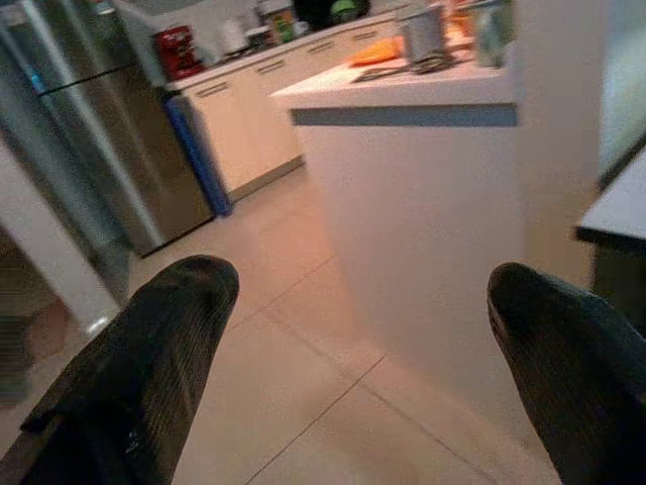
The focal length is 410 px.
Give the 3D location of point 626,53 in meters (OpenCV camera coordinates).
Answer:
(0.301, -0.190, 0.413)

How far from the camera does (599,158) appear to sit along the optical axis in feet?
1.48

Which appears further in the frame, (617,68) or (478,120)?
(478,120)

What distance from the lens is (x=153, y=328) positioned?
6.6 cm

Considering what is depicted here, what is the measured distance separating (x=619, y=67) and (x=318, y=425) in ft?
2.95

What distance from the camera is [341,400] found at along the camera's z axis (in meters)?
1.03

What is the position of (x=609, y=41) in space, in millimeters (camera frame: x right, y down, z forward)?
(269, -191, 391)

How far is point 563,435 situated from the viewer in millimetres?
73

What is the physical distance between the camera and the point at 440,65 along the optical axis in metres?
0.62

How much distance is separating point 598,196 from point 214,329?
51.5cm

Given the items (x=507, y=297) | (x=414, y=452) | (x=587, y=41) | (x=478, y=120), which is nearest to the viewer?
(x=507, y=297)

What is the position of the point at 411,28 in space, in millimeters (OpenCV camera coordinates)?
(140, -353, 680)

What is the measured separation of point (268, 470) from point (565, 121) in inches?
35.15

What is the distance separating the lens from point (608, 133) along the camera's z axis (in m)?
0.44

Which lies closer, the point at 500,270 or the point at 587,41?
the point at 500,270

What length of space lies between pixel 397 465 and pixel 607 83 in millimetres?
791

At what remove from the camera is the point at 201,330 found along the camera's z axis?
0.249ft

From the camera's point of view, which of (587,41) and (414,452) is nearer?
(587,41)

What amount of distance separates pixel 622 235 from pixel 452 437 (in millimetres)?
702

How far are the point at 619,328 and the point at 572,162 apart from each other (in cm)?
48.3

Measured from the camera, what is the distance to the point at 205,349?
0.08 m

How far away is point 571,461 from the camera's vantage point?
2.78 inches

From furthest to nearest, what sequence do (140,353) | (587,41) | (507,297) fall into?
1. (587,41)
2. (507,297)
3. (140,353)
